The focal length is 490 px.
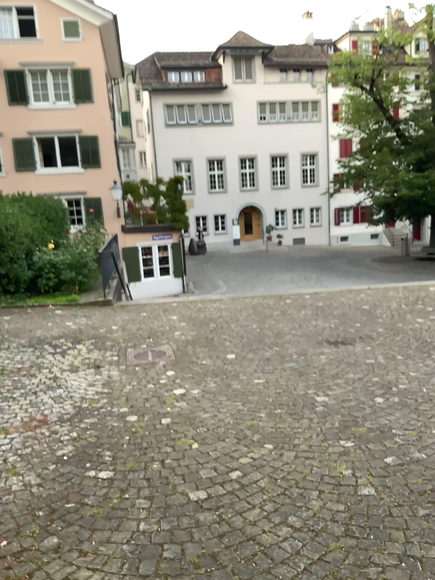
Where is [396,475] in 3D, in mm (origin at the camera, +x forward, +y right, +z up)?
(2900, 1061, -1117)

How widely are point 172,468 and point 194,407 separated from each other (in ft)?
3.55

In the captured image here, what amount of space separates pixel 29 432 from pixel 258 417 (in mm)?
1813

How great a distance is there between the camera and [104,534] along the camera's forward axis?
2.51m

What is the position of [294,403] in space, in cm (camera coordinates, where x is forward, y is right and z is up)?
(418, 65, -99)

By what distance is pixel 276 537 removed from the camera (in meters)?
2.42

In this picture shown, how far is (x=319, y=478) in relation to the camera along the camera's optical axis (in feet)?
9.61

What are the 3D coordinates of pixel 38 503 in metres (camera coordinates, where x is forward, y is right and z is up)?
(2.83, -1.05, -1.25)

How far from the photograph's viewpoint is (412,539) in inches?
91.5

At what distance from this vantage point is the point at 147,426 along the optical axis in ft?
12.8

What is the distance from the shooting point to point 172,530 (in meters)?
2.52

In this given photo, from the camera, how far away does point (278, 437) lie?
352 cm

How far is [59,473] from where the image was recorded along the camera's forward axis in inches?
124

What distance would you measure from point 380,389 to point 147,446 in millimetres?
2144

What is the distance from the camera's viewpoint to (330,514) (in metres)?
2.56
